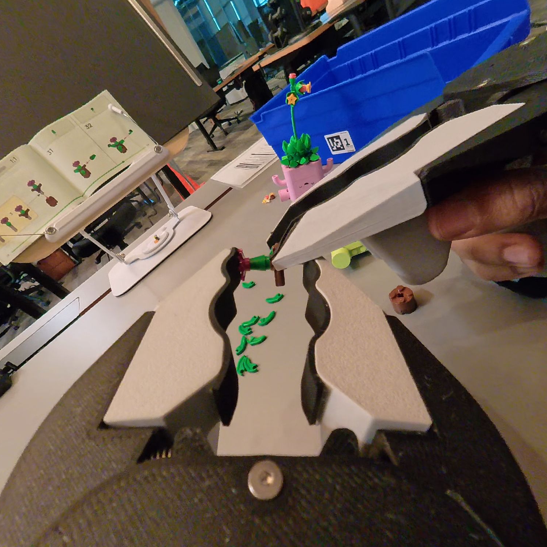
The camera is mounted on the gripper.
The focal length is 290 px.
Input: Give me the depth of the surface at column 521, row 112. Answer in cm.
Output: approx. 9.6 centimetres
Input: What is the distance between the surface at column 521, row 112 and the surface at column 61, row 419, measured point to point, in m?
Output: approx. 0.154 metres
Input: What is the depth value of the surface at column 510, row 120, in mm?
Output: approx. 96 millimetres
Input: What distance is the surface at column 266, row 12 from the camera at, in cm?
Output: approx. 226.4 centimetres
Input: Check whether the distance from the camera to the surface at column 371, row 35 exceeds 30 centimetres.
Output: yes
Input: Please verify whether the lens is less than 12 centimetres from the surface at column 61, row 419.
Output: yes
